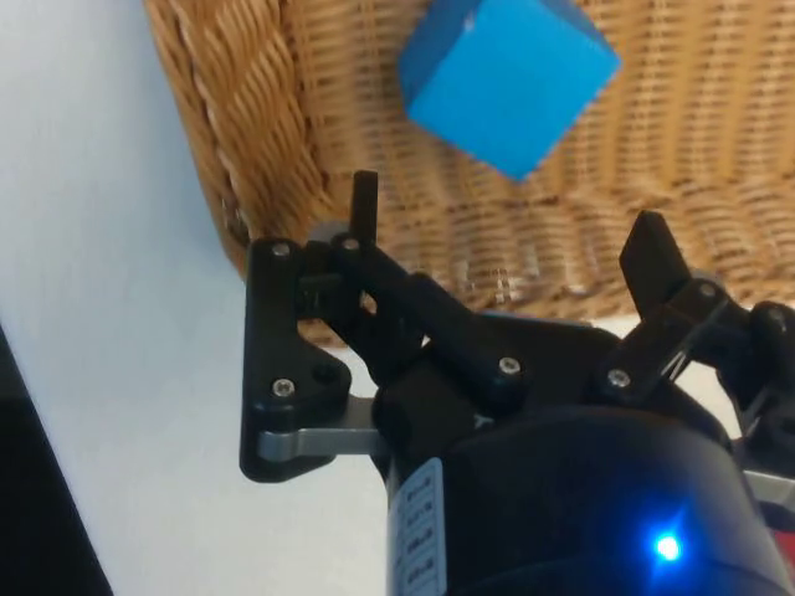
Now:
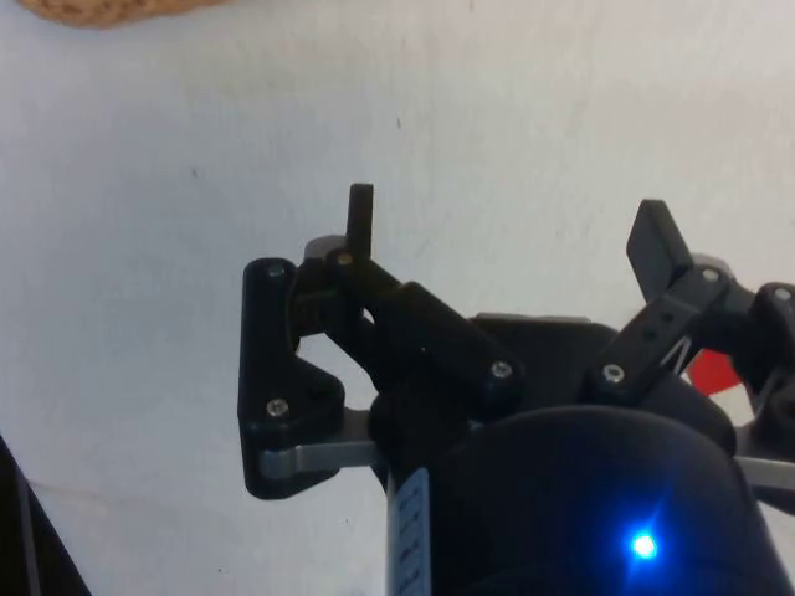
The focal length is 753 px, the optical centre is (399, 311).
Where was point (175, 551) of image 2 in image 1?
out of view
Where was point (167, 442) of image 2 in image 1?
out of view
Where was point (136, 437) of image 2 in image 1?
out of view
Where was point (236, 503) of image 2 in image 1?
out of view
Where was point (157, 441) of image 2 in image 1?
out of view
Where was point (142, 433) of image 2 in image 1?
out of view
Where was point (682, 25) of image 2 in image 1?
out of view
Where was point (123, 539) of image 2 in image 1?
out of view
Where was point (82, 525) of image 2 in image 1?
out of view
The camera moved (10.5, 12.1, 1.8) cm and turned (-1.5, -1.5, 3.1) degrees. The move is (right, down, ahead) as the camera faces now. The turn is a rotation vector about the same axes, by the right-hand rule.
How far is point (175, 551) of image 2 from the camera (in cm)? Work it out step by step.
Same point in image 1: out of view, so can't triangulate
Depth ~ 64.5 cm
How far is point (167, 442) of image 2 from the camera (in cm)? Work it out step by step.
Same point in image 1: out of view, so can't triangulate
Depth ~ 55.2 cm
